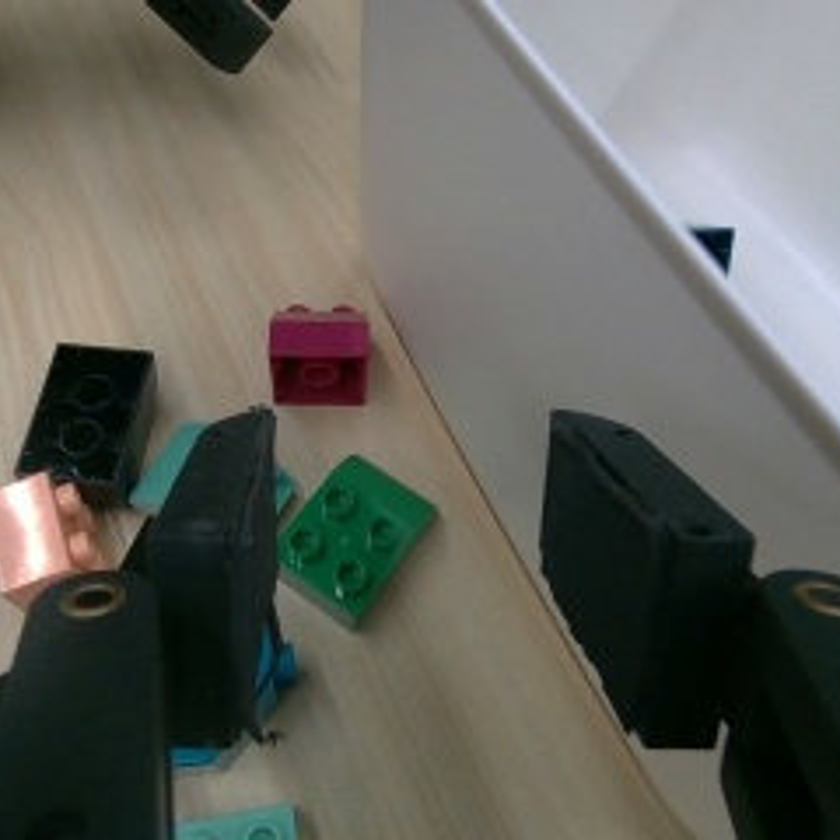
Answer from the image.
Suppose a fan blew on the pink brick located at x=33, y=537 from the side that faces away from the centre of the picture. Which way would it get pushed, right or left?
right

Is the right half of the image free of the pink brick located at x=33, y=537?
yes

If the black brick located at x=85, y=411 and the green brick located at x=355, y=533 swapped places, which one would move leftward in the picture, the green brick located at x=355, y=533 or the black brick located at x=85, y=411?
the green brick

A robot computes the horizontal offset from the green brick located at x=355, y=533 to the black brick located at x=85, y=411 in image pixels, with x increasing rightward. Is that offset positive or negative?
negative

